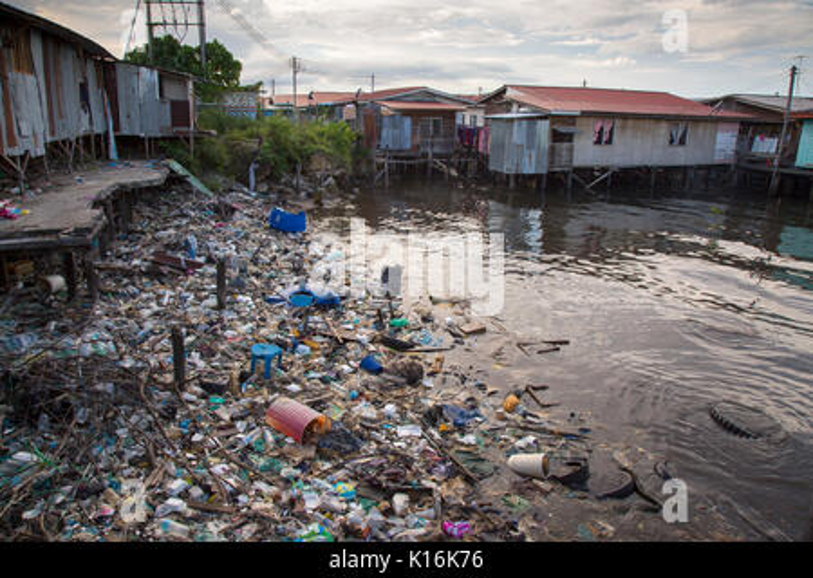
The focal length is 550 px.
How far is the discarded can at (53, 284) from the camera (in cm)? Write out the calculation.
Edge pixels: (41, 283), (66, 283)
Real size ≈ 32.5 cm
Size in the image = 66 − 41 = 25 px
Distance = focal length × real size ÷ size in the image = 550 × 32.5 ÷ 25 = 715.0 cm
